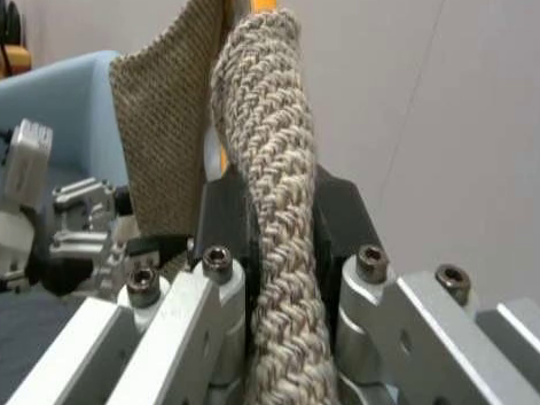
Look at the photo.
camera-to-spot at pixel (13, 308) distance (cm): 82.0
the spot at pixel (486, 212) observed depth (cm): 53.1
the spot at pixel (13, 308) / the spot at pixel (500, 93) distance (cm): 99.4
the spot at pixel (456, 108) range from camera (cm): 54.1
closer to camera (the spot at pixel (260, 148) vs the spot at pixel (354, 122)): spot at pixel (260, 148)
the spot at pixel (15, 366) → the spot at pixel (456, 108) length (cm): 86.8
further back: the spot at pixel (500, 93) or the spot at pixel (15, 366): spot at pixel (15, 366)
